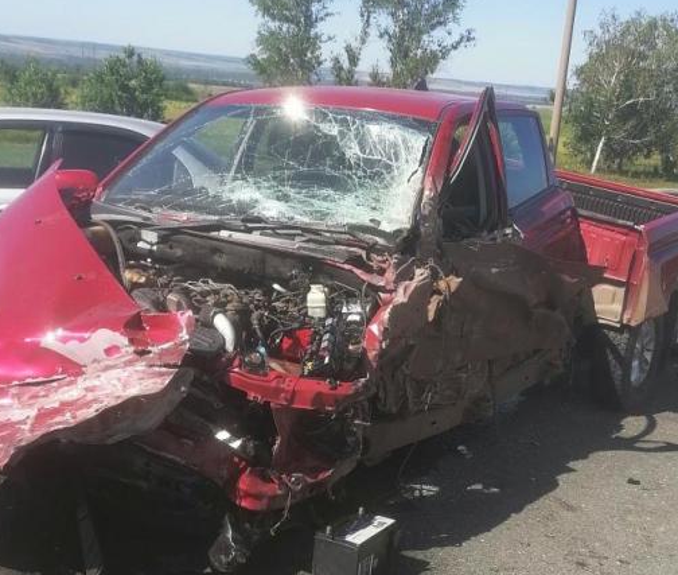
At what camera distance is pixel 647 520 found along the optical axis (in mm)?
4700

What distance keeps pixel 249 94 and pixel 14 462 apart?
123 inches

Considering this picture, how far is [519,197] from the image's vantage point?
5.45 metres

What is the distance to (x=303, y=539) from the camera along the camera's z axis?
4123 mm

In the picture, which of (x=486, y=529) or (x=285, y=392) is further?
(x=486, y=529)

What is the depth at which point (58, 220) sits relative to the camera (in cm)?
398

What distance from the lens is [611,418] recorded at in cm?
641

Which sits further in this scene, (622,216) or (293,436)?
(622,216)

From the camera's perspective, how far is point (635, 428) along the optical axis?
624 centimetres

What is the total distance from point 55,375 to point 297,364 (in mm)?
959

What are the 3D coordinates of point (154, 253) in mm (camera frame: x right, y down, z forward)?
(-853, -155, 4252)

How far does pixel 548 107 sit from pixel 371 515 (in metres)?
37.0

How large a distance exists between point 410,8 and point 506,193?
35.9m

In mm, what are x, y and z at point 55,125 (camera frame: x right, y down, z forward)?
(-2175, -1242, 7120)

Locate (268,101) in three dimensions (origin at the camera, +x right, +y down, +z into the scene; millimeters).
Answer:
(-405, -1068, 5265)

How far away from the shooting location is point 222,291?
3.91 metres

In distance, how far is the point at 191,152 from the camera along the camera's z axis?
519cm

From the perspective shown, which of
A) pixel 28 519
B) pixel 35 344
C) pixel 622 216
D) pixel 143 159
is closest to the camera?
pixel 35 344

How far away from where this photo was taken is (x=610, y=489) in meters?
5.08

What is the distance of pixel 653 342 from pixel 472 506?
296 centimetres

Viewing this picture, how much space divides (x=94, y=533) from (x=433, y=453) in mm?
2298

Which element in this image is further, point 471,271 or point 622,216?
point 622,216

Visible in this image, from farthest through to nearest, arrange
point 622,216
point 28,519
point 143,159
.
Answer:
1. point 622,216
2. point 143,159
3. point 28,519
